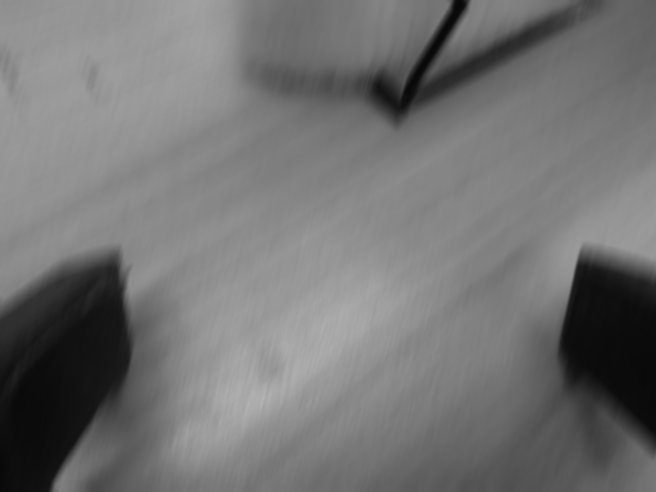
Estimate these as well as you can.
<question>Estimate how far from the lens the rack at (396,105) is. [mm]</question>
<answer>Its depth is about 127 mm.</answer>
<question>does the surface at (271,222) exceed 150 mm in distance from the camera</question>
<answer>No.</answer>
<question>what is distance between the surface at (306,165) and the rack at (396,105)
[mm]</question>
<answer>The distance is about 31 mm.</answer>
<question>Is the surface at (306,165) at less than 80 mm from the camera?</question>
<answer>No.</answer>
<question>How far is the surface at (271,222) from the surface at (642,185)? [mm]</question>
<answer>roughly 99 mm</answer>
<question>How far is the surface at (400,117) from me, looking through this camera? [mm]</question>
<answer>Looks like 128 mm.</answer>
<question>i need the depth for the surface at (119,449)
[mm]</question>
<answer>It's roughly 89 mm from the lens.</answer>
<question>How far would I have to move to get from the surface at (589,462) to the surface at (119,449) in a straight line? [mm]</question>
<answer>~96 mm</answer>
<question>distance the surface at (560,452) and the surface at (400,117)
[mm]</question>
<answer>90 mm</answer>
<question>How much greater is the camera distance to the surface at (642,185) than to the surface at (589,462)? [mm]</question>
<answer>About 30 mm.</answer>
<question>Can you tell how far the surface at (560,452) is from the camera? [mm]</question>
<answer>94 mm or so.</answer>
